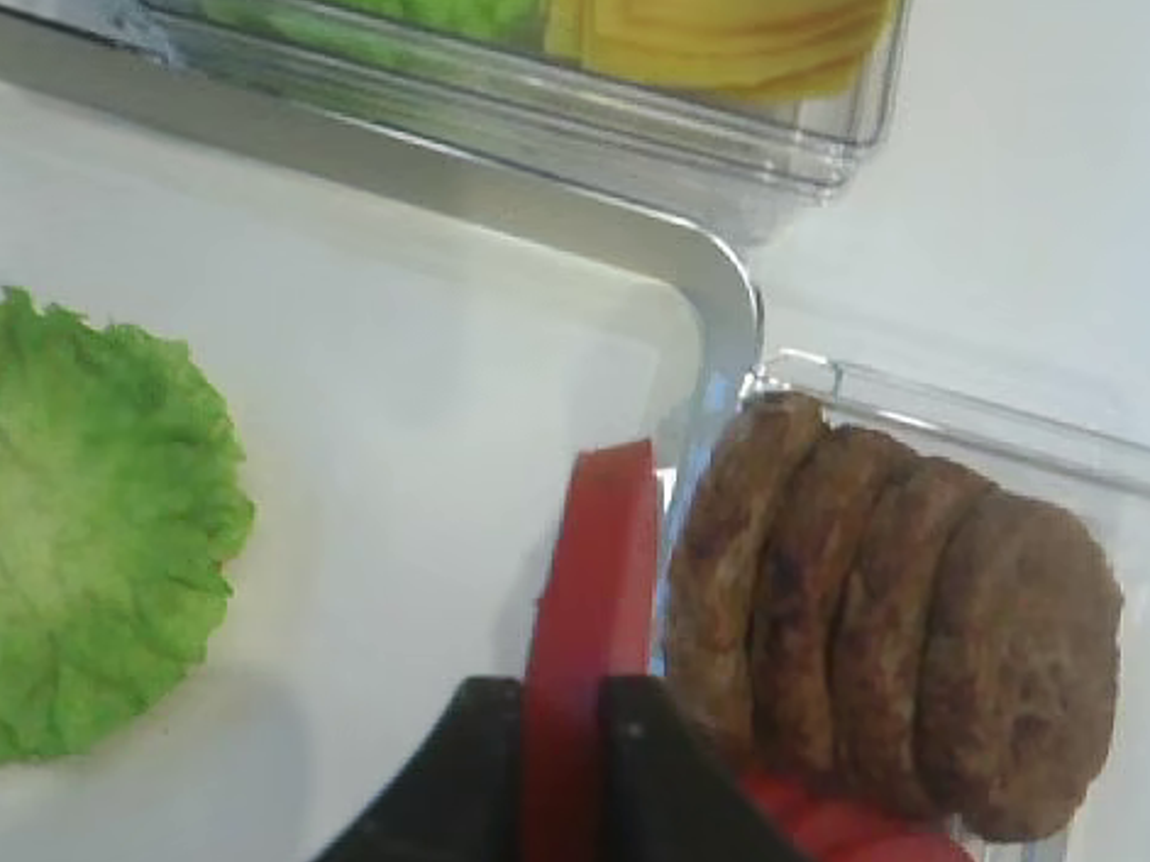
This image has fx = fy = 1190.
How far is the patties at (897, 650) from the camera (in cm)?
29.4
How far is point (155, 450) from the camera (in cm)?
30.7
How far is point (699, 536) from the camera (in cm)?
26.1
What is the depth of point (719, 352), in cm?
34.6
